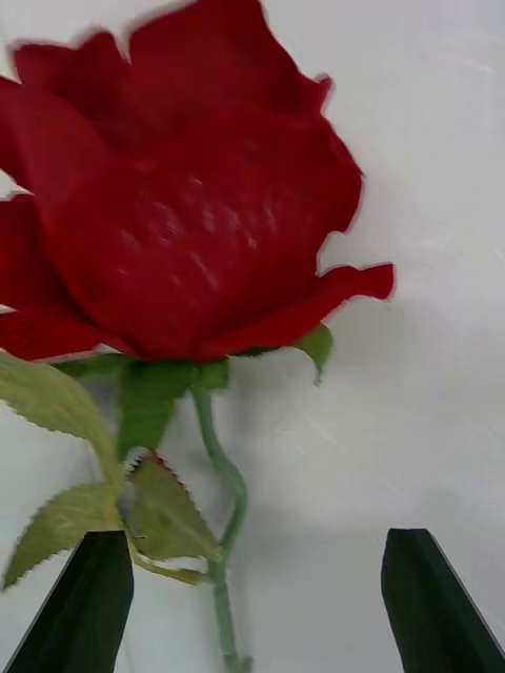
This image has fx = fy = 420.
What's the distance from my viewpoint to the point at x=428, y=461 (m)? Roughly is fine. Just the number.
0.13
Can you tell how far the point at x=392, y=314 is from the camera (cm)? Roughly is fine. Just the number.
12
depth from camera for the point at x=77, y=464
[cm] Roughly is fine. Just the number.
14
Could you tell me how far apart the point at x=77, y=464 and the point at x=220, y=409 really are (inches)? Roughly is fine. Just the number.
2
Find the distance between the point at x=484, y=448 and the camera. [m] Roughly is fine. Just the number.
0.13
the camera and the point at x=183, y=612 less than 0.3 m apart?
yep
